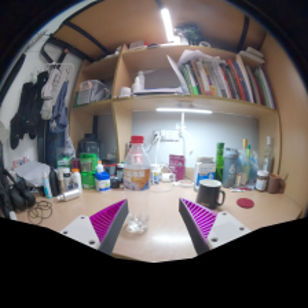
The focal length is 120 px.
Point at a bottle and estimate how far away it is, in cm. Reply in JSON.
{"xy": [135, 168], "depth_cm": 24.9}
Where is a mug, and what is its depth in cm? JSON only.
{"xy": [209, 194], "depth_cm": 38.2}
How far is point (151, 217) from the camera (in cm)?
34.6
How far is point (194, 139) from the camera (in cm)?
88.0
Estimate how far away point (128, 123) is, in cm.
80.4
